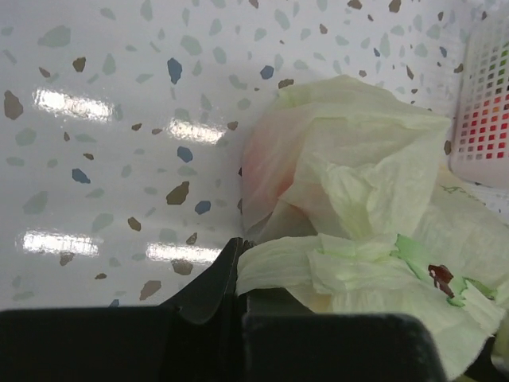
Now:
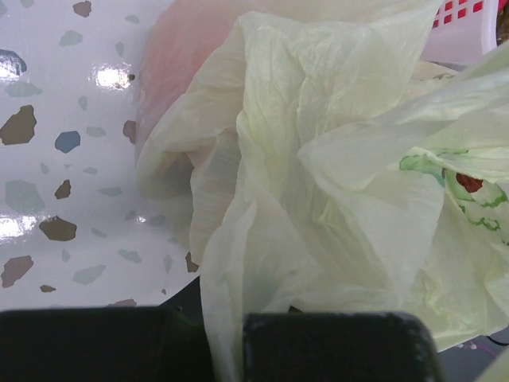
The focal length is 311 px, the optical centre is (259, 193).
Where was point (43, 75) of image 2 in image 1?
[200, 163]
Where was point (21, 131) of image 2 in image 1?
[178, 197]
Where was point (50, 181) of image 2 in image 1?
[186, 231]
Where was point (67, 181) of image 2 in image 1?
[195, 234]
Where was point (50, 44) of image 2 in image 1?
[208, 146]
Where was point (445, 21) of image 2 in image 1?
[486, 155]
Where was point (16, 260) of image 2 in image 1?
[152, 282]
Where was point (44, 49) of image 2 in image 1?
[204, 148]
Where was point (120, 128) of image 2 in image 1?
[236, 202]
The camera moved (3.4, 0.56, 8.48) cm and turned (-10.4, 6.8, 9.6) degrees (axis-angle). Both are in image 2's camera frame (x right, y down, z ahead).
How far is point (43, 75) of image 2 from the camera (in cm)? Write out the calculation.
In image 1: (200, 163)
Lens distortion: small
With the camera's turn undone = (200, 163) rotated by (10.4, -6.8, -9.6) degrees = (149, 117)
Shift in x = 149 - 43 = 106 px
Pixels from centre = 149 - 259 = -110 px
Depth = (focal length * move right - pixels from centre * move ahead) / shift = (311 * 3.4 - (-110) * 8.48) / 106 = (1057.4 - (-932.8)) / 106 = 1990.2 / 106 = 18.8 cm
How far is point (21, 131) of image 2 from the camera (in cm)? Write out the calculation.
In image 1: (178, 197)
Lens distortion: small
With the camera's turn undone = (178, 197) rotated by (10.4, -6.8, -9.6) degrees = (133, 157)
Shift in x = 133 - 21 = 112 px
Pixels from centre = 133 - 259 = -126 px
Depth = (focal length * move right - pixels from centre * move ahead) / shift = (311 * 3.4 - (-126) * 8.48) / 112 = (1057.4 - (-1068.48)) / 112 = 2125.88 / 112 = 19.0 cm
